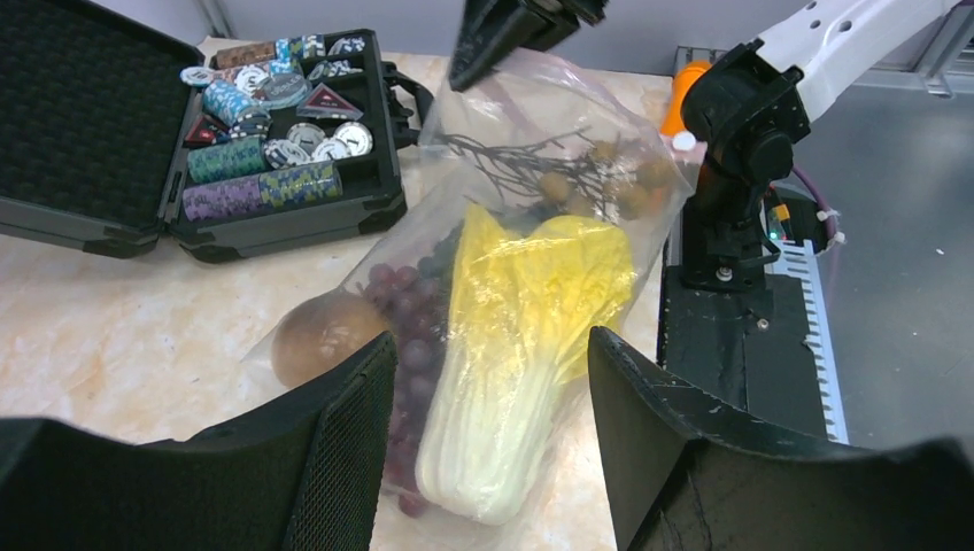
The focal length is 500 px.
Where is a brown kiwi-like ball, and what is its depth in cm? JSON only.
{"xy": [335, 321], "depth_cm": 31.8}
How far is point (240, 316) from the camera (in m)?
0.44
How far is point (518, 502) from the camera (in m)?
0.27
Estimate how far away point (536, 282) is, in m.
0.32
